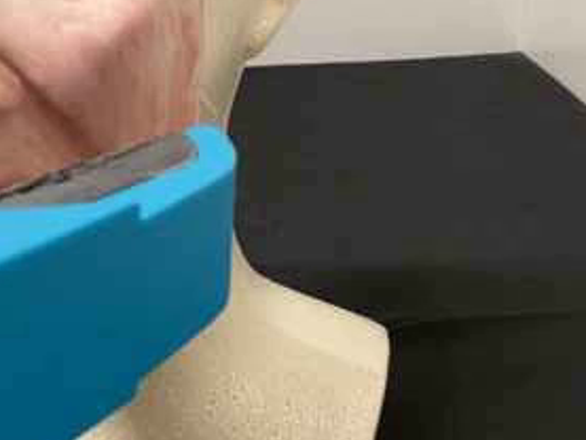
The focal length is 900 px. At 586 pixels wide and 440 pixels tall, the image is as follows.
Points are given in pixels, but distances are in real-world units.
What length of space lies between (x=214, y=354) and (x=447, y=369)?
0.166 metres

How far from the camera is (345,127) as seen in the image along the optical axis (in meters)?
0.774

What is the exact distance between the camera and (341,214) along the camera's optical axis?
2.058ft

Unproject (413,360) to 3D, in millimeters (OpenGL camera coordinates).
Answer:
(63, -74, -471)

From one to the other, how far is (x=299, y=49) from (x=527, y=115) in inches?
10.33

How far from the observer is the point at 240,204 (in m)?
0.651

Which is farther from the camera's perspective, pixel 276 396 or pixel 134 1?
pixel 276 396

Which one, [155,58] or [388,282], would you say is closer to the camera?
[155,58]

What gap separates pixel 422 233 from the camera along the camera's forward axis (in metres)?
0.600

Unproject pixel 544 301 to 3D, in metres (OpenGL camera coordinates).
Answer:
(0.141, -0.047, -0.518)

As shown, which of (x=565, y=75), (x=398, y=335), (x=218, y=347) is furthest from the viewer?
(x=565, y=75)

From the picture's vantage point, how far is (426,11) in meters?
0.929

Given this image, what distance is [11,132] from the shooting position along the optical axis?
224mm

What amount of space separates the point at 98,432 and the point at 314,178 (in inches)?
14.87

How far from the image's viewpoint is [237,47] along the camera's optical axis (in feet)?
0.962

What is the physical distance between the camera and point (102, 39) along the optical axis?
0.220 meters

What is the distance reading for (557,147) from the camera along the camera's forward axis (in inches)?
28.24

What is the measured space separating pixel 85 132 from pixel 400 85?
0.663m

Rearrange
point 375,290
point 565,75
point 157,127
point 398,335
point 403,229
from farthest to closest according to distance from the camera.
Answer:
point 565,75
point 403,229
point 375,290
point 398,335
point 157,127

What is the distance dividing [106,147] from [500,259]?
375 millimetres

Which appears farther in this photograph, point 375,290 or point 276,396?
point 375,290

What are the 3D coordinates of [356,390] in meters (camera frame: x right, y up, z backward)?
(0.025, -0.068, -0.360)

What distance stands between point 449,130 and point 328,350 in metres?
0.423
